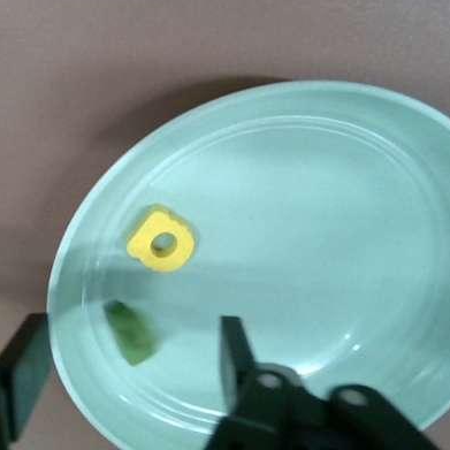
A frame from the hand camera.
How far must the fingertips go to be at the plate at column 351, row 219? Give it in mm. Digits only.
Answer: 105
